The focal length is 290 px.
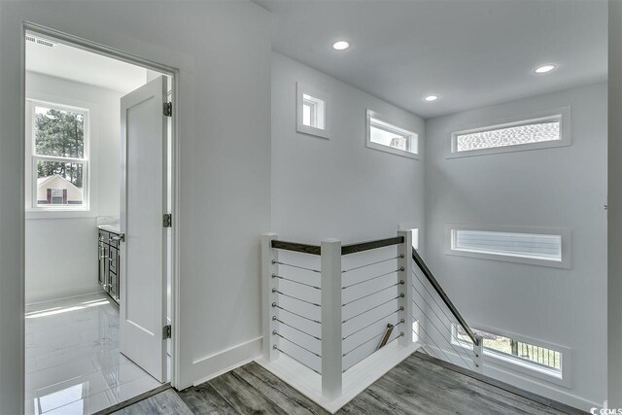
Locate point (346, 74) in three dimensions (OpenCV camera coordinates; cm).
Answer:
(44, -165, 363)

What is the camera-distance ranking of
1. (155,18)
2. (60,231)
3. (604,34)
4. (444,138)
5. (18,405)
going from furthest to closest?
(444,138) > (60,231) > (604,34) > (155,18) > (18,405)

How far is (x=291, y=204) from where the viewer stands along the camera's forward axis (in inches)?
127

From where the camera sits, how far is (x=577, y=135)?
4.00m

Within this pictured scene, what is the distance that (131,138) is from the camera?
7.82 ft

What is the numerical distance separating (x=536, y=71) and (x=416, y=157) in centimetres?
209

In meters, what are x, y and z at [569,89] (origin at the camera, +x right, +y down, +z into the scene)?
(3.56, -1.62, 4.04)

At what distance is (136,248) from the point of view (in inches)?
90.4

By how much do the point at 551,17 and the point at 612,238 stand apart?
2.35 metres

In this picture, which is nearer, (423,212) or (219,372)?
(219,372)

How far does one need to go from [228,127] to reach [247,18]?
2.95 feet

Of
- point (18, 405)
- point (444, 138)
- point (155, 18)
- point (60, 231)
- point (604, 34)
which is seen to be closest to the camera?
point (18, 405)

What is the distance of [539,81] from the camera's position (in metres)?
3.80

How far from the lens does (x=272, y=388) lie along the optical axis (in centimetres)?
201

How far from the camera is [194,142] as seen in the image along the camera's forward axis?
6.60ft

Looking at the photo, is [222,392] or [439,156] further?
[439,156]

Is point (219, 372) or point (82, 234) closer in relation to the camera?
point (219, 372)

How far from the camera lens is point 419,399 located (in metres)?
1.94

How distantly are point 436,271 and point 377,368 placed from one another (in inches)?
139

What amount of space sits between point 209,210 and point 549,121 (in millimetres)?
4918

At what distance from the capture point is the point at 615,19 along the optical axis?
1151mm

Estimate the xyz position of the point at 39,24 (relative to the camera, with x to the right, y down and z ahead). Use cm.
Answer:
(-134, -90, 144)

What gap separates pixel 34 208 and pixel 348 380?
4.23 m
